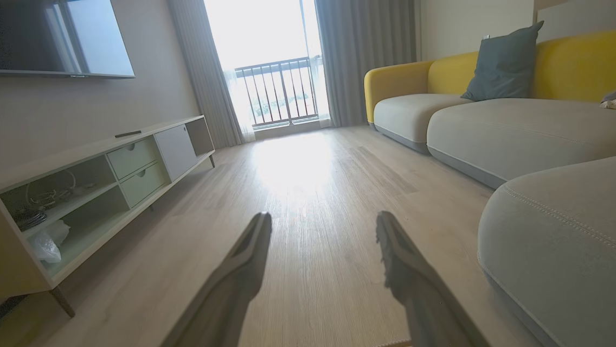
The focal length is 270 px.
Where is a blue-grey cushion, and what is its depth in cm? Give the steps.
Location: (503, 79)
Edges: (478, 55), (534, 65)
Span in pixels = sqrt((534 - 478)^2 + (65 - 55)^2) = 57 px
True span ≈ 35.2 cm
Distance from the camera = focal length * true span / span in pixels = 270 * 35.2 / 57 = 166.7 cm
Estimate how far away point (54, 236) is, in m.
0.958
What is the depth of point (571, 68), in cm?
126.5
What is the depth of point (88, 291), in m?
1.036
